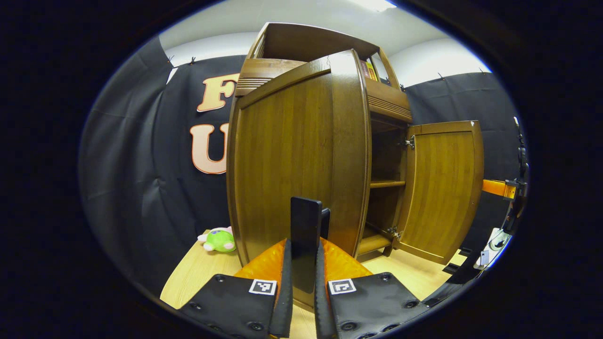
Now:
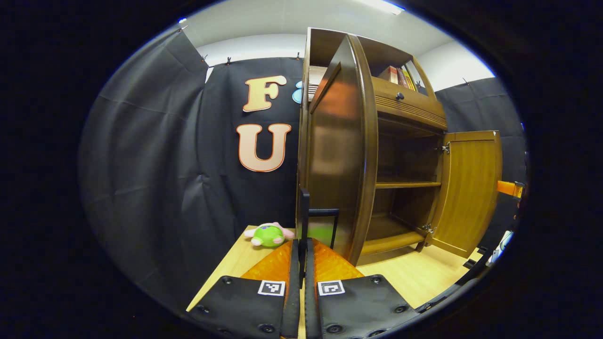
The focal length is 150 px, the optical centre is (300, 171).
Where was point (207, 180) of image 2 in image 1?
[163, 183]
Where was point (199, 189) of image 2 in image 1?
[156, 193]
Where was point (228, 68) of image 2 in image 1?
[190, 68]
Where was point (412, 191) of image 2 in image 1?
[374, 191]
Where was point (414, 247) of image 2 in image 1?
[382, 252]
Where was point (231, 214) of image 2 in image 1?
[190, 219]
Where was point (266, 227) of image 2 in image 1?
[217, 232]
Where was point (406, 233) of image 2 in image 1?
[372, 237]
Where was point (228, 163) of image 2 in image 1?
[183, 166]
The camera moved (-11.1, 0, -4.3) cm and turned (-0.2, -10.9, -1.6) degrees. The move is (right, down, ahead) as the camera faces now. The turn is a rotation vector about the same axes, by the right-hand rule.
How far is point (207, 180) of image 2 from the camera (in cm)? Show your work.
In image 1: (163, 183)
Lens distortion: too large to triangulate
Depth by eye ≈ 81.6 cm
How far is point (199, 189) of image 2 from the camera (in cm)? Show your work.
In image 1: (156, 193)
Lens distortion: too large to triangulate
Depth by eye ≈ 76.4 cm
